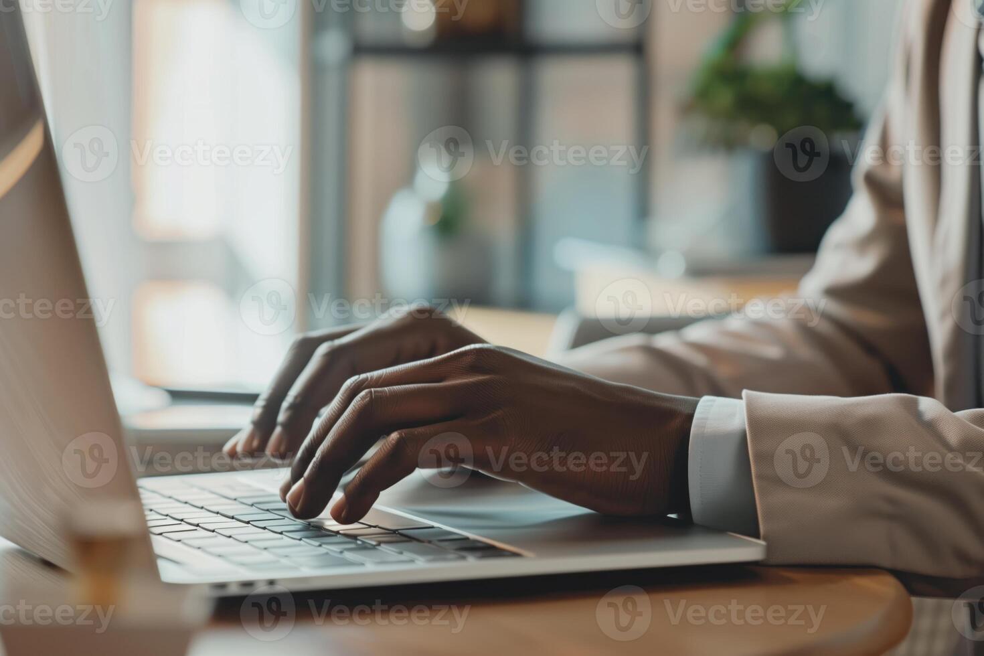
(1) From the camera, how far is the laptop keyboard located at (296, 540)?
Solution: Its depth is about 61.9 cm.
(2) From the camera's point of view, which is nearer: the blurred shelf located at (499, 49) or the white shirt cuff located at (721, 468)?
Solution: The white shirt cuff is closest.
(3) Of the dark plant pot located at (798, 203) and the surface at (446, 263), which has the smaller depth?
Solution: The dark plant pot located at (798, 203), by the look of it.
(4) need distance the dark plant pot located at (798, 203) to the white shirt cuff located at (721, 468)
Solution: I get 145.2 cm.
